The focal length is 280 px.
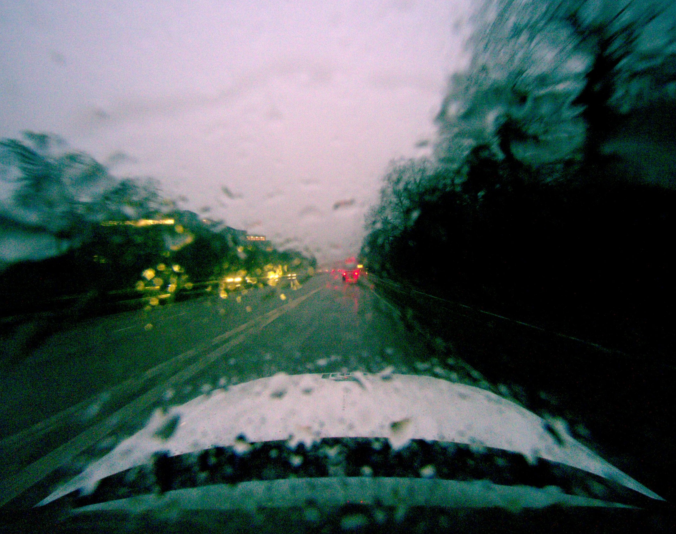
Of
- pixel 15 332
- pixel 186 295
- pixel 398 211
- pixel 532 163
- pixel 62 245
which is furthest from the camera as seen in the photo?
pixel 398 211

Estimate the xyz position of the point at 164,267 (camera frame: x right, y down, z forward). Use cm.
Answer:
(-2631, 5, 4317)

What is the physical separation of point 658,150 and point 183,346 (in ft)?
25.9

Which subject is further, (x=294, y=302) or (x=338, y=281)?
(x=338, y=281)

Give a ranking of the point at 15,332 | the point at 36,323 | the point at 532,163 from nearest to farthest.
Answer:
the point at 532,163, the point at 15,332, the point at 36,323

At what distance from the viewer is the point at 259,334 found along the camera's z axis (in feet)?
22.3

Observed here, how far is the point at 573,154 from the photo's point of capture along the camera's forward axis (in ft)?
11.6

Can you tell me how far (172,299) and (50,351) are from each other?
11.4 metres

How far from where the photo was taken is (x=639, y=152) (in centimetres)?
328

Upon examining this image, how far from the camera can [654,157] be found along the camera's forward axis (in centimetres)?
327

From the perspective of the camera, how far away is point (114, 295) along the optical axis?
13776 mm

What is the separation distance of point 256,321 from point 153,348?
2838mm

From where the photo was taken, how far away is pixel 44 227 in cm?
3111

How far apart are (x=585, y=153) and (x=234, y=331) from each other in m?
7.31

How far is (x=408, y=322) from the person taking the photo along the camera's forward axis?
779 centimetres

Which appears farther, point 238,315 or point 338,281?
point 338,281

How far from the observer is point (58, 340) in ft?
23.0

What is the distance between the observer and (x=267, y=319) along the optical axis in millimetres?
8641

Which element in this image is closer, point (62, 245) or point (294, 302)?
point (294, 302)

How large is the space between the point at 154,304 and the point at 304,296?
26.6ft

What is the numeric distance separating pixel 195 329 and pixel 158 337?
3.56ft

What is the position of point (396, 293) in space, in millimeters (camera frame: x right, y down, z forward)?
(3447, 1539, 16467)

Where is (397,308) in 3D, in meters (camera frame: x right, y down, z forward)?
(2.24, 1.53, 10.61)
